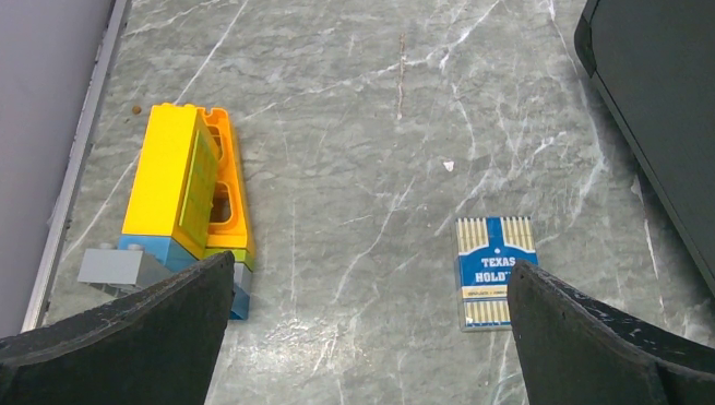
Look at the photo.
**Question:** Give me the direct distance from the point at <91, 211> to the point at <122, 73>. Report lengths in cm.
**Answer:** 14.2 cm

**Question:** What's the distance to the point at <441, 63> from the camera position? Report lengths in cm.
**Answer:** 47.2 cm

**Question:** how far is it the point at <189, 323> to the point at <515, 103>
Report lengths in cm.
**Answer:** 41.1 cm

**Question:** I need to know if the point at <91, 211> is closer than 30 cm to the camera. Reply YES or NO.
**Answer:** NO

**Question:** Say the depth of the point at <474, 188>. Report lengths in cm.
**Answer:** 42.1 cm

**Question:** How much farther than the point at <189, 323> is the point at <122, 73> from the camera? Report lengths in cm.
**Answer:** 35.1 cm

**Question:** What's the depth to the point at <25, 319>? Report lengths in cm.
**Answer:** 39.8 cm

**Question:** Give the depth of the point at <515, 103> relative to the camera. Report lengths in cm.
**Answer:** 45.5 cm

